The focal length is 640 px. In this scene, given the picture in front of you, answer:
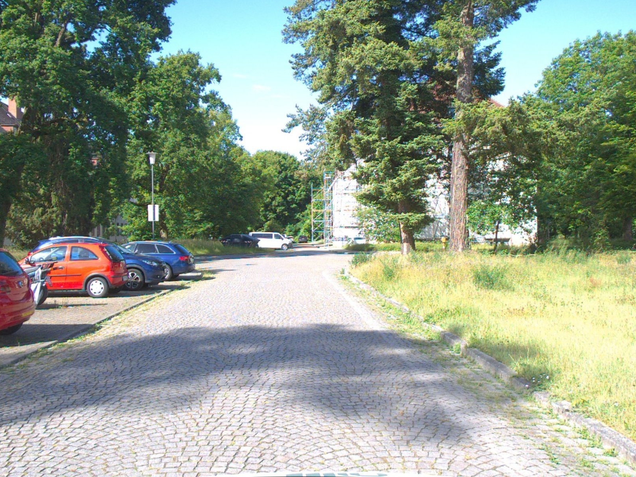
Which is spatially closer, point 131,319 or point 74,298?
point 131,319

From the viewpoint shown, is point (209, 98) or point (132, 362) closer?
point (132, 362)

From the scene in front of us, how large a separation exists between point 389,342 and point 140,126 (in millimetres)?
32446

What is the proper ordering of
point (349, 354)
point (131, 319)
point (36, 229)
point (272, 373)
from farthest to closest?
point (36, 229) > point (131, 319) > point (349, 354) > point (272, 373)

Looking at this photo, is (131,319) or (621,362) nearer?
(621,362)

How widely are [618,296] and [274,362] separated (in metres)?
8.80

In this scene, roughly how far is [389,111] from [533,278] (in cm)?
1580

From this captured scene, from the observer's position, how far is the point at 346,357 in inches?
321

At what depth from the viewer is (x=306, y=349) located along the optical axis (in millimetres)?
8761

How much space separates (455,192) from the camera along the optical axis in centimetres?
3165

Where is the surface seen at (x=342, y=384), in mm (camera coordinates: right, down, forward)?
(264, 1488, 6893)

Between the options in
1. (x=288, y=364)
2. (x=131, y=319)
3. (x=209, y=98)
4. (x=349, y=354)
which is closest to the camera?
(x=288, y=364)

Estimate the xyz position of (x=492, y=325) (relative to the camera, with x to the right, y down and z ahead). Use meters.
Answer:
(2.64, 1.26, 9.78)

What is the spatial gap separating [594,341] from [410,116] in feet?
79.2

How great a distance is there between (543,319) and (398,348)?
283 centimetres

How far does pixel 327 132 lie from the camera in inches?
1329

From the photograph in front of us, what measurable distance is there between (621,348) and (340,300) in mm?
8353

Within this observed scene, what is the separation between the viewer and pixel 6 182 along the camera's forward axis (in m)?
35.7

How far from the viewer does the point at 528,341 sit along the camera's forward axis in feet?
27.0

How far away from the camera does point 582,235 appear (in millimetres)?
36943

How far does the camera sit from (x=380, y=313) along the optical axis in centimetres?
1337

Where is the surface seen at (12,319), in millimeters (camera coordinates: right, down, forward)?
(-4638, 1171, 9639)

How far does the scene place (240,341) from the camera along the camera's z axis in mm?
9282
